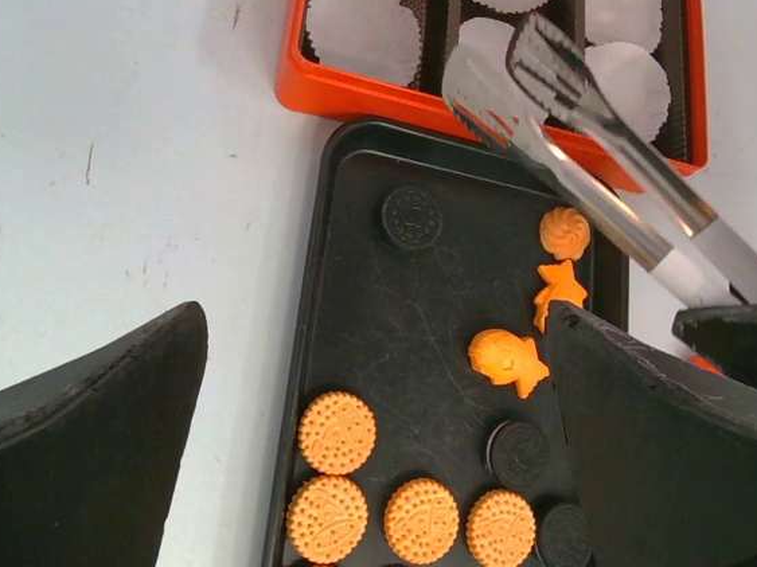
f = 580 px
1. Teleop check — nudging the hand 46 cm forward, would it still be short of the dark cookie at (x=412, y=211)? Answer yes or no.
no
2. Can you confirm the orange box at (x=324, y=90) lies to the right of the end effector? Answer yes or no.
no
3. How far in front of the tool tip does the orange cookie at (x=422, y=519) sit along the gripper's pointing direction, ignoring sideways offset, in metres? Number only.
0.014
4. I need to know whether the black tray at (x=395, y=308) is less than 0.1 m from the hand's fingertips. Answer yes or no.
no
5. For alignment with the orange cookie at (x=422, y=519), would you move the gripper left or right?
right
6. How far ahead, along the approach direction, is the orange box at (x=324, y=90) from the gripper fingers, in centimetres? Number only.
22.0
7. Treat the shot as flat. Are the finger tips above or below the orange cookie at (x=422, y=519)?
above
